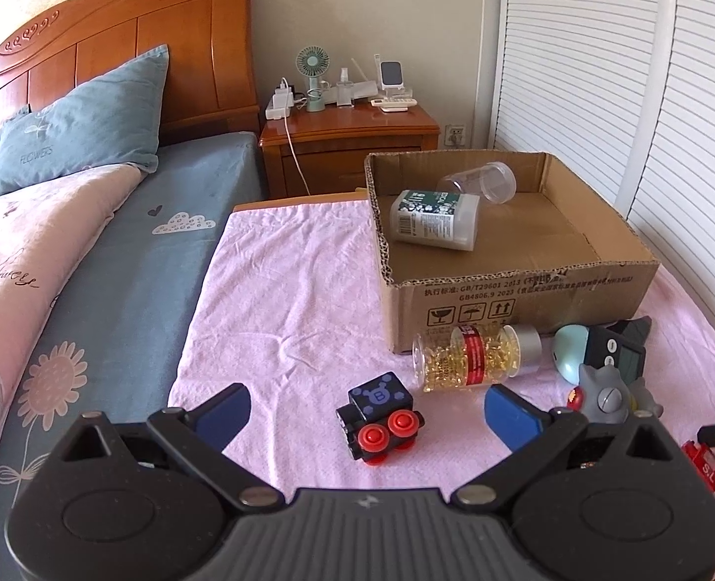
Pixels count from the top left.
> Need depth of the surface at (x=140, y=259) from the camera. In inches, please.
The camera is 22.0 inches from the surface at (x=140, y=259).
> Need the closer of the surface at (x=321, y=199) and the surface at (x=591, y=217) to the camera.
It's the surface at (x=591, y=217).
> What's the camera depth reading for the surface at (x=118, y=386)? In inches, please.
14.6 inches from the camera.
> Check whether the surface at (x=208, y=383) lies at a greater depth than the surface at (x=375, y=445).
yes
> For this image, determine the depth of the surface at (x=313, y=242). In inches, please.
16.3 inches from the camera.
